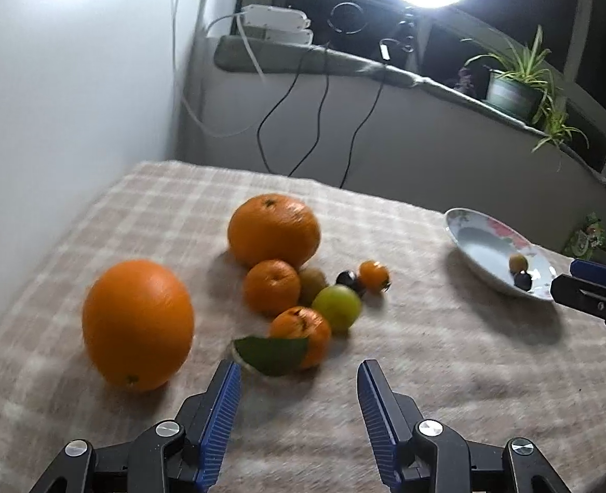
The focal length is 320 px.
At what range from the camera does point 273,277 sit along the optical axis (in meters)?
0.21

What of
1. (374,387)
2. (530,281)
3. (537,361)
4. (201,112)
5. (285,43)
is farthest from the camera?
(201,112)

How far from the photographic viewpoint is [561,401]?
0.18 m

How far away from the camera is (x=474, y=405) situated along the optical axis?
0.18 metres

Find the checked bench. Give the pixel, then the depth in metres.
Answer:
(461,356), 0.215 metres

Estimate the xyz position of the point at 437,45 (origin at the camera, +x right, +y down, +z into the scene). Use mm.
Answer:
(584, -905, 1119)

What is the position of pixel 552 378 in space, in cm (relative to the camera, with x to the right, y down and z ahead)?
(23.2, 11.1, 20.7)

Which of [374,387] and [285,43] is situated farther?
[285,43]

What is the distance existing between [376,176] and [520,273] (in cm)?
44.4

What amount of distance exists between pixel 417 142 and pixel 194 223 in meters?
0.55

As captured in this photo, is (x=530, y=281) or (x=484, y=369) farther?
(x=530, y=281)

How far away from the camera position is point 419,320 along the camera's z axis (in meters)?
0.24

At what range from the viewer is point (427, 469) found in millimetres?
60

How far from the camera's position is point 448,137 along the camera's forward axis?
0.65 metres

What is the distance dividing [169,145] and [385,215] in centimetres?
42.6

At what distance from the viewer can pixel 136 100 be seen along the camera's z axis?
38.2 centimetres

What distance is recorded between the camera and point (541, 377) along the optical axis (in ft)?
0.68

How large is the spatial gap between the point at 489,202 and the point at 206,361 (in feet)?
2.64
